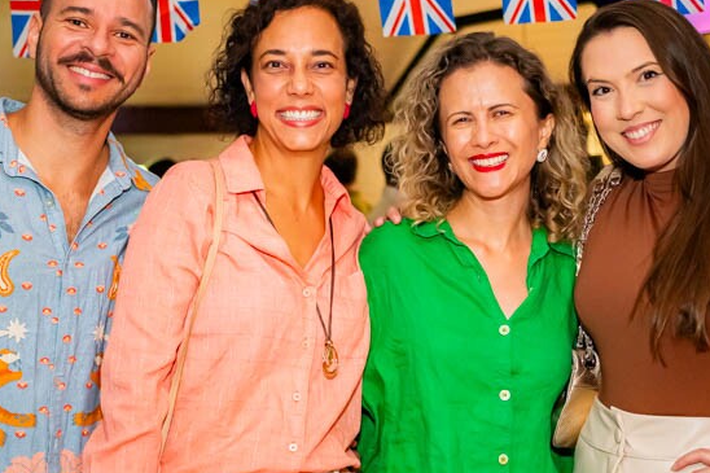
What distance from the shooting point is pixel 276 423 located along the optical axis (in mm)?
2083

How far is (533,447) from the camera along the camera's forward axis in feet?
7.45

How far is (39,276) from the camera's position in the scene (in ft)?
7.06

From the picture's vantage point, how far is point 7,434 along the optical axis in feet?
6.93

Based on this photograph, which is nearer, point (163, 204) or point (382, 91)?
point (163, 204)

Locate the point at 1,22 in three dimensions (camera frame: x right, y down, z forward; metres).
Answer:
(-2.06, -1.24, 6.53)

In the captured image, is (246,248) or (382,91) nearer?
(246,248)

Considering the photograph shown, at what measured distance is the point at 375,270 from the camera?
2374 mm

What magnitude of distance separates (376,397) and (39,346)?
0.70 metres

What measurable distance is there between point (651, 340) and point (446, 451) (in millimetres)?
465

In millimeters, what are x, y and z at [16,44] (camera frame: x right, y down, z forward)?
(-980, -552, 3232)

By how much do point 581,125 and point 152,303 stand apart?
1.16 meters

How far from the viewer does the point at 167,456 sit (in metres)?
2.06

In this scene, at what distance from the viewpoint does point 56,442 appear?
2.14m

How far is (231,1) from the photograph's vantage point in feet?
21.7

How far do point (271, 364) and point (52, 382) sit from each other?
0.43m

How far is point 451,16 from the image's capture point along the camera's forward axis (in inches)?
133

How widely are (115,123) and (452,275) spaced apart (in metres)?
4.92

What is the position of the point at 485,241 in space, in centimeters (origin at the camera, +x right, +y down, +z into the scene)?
(28, 1, 243)

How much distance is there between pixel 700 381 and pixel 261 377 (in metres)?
0.84
